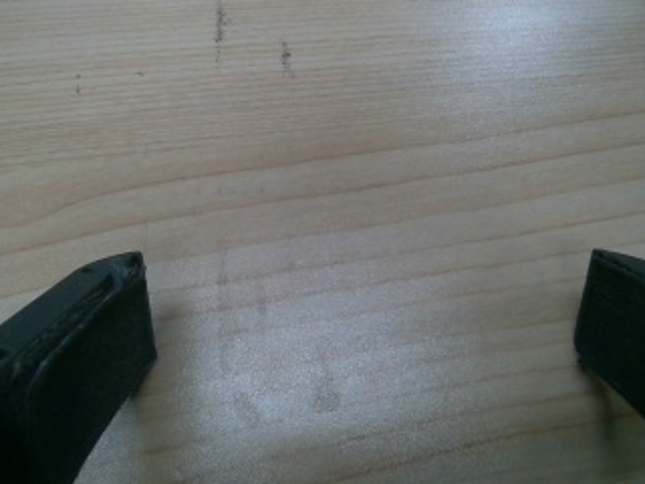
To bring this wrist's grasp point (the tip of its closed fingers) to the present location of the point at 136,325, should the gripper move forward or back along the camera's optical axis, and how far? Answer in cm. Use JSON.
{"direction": "back", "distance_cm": 3.4}

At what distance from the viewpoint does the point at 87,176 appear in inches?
4.90

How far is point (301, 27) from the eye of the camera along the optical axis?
151 millimetres

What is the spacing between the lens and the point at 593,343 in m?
0.089

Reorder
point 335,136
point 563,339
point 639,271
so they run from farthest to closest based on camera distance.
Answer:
point 335,136 → point 563,339 → point 639,271

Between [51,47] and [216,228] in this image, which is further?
[51,47]

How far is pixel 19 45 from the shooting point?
0.146 metres

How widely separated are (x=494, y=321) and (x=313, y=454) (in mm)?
54

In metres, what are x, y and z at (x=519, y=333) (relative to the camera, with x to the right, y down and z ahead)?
(0.048, 0.023, 0.108)

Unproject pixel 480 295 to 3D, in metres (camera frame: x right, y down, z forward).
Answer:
(0.040, 0.014, 0.112)

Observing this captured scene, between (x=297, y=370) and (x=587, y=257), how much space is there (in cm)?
8.2

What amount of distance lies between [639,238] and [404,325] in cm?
7.0

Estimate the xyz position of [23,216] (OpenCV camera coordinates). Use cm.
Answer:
(-8.2, -0.7, 11.8)

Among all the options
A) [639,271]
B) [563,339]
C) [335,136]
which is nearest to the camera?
[639,271]

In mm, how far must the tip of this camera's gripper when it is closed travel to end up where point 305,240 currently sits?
15

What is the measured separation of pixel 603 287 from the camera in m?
0.085

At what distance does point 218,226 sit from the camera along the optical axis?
0.389ft

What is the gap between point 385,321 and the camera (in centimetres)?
10.8

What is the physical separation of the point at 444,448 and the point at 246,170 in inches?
3.44

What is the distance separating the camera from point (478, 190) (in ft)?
0.409

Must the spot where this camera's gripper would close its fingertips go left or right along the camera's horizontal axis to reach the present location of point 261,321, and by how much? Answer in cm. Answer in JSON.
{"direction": "left", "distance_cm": 2.3}

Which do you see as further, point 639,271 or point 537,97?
point 537,97

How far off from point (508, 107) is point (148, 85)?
115 millimetres

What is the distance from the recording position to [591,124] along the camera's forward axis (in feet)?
0.442

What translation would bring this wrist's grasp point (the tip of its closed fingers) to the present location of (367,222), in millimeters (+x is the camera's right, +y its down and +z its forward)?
(4, -13, 6)

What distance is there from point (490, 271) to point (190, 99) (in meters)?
0.103
